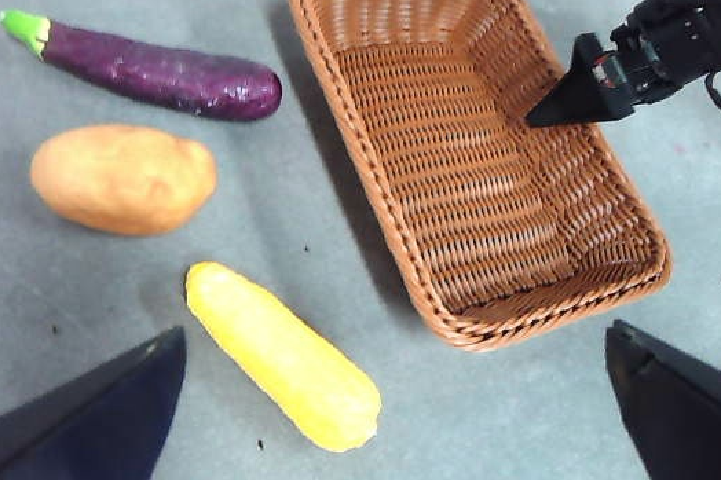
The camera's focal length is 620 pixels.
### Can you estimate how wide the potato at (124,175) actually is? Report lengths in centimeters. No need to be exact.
6 centimeters

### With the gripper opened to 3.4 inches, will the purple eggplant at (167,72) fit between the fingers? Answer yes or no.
yes

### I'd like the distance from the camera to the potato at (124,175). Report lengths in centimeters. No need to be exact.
33 centimeters

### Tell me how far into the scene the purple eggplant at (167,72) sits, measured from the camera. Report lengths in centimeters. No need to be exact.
40 centimeters

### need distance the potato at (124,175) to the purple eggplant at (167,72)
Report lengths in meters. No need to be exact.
0.10 meters

